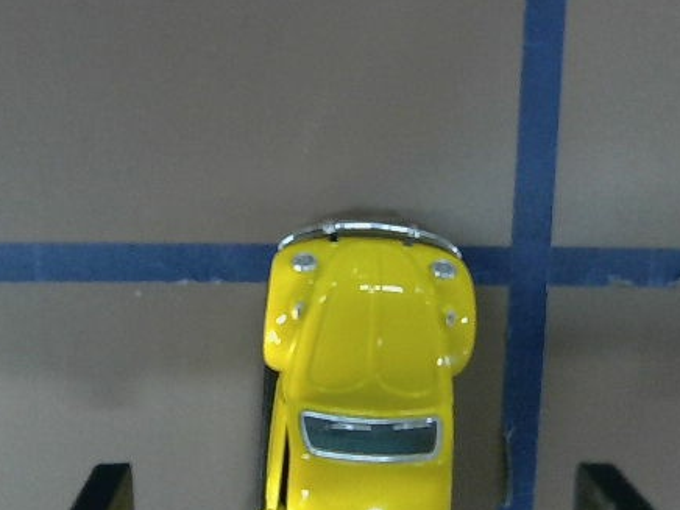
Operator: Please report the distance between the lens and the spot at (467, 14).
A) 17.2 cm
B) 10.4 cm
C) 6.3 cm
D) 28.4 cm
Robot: A
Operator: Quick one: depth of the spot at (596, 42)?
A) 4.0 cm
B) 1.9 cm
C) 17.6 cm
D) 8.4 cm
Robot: C
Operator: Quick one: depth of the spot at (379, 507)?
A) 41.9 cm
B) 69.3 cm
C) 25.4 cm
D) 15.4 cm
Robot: D
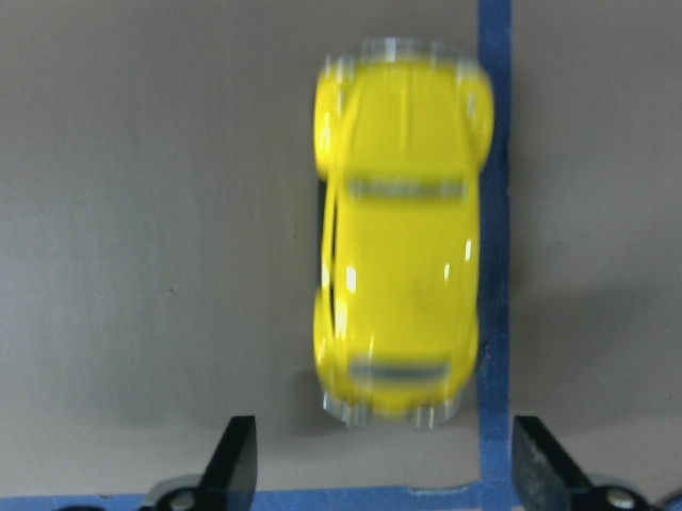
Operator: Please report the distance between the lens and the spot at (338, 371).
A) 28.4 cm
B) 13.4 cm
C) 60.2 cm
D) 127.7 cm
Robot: B
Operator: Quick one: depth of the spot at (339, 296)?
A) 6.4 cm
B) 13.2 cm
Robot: B
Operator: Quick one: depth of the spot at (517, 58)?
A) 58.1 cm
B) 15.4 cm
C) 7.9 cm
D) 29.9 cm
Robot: B
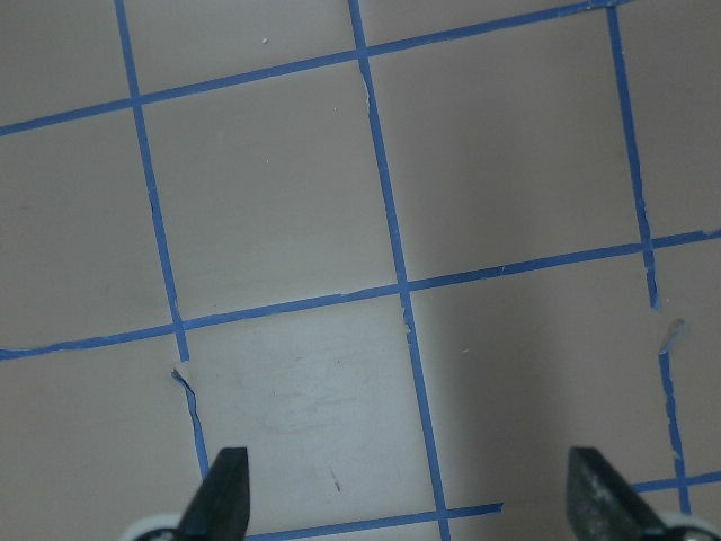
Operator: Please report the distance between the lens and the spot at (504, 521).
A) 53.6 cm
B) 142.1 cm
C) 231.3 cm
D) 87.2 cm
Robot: A
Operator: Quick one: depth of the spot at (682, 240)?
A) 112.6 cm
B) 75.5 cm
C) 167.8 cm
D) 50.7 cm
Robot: D
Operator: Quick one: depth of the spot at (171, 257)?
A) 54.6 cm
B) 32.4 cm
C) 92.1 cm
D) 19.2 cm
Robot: A
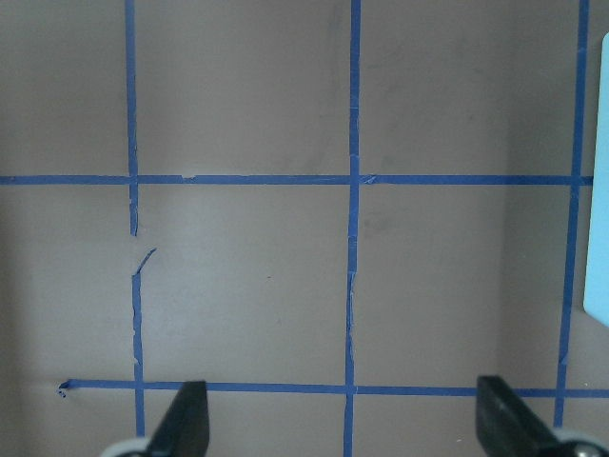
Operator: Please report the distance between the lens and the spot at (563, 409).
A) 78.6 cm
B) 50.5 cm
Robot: B
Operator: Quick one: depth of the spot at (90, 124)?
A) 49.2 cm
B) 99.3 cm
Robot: A
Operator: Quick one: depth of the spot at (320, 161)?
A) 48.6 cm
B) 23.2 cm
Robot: A
